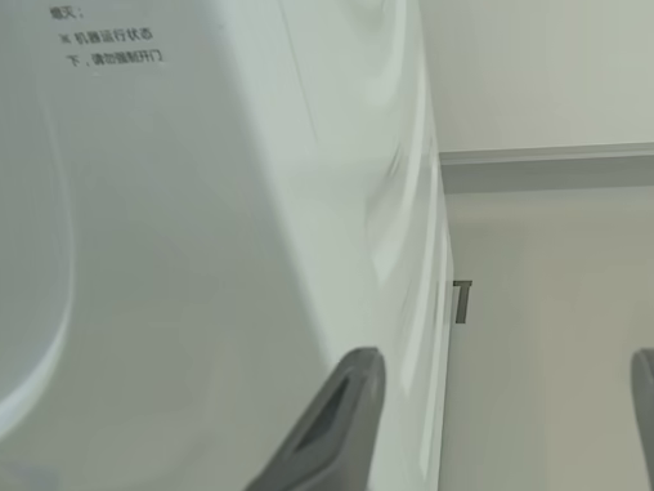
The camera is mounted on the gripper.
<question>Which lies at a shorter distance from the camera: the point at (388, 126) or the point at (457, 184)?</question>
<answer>The point at (388, 126)</answer>
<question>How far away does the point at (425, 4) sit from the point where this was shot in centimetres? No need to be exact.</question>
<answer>Around 80 centimetres</answer>
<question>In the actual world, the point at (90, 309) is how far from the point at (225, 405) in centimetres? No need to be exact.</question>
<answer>Around 6 centimetres</answer>
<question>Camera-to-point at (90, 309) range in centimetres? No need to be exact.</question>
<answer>Around 26 centimetres</answer>
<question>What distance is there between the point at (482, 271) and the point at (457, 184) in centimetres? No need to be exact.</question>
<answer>Around 26 centimetres</answer>
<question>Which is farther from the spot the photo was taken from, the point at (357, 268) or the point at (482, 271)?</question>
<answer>The point at (482, 271)</answer>
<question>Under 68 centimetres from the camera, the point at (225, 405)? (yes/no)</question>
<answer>Yes</answer>
